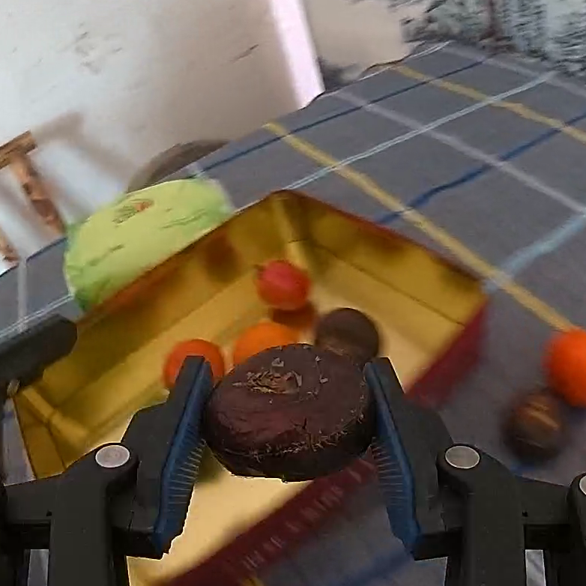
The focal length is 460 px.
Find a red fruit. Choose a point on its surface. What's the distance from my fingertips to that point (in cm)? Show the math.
Where the fingertips would meet: pixel (288, 375), depth ≈ 12.9 cm
Red fruit: pixel (284, 285), depth ≈ 28.8 cm
Ahead = object depth - fingertip depth = 28.8 - 12.9 = 15.9 cm
Right of the fingertips ≈ -0.1 cm
Down from the fingertips ≈ -1.3 cm
Total distance = sqrt(ahead^2 + right^2 + down^2) = sqrt(15.9^2 + (-0.1)^2 + (-1.3)^2) = 16.0 cm
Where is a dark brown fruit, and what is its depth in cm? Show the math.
Location: (288, 414)
Opposite edges: (204, 412), (374, 412)
Size in pixels = 374 - 204 = 170 px
Physical size ≈ 3.8 cm
Distance = focal length * physical size / size in pixels = 460 * 3.8 / 170 = 10.3 cm
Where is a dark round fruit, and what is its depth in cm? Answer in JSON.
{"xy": [534, 428], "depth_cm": 17.9}
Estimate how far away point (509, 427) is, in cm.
19.5
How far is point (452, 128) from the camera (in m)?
0.448
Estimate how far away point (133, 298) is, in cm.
28.9
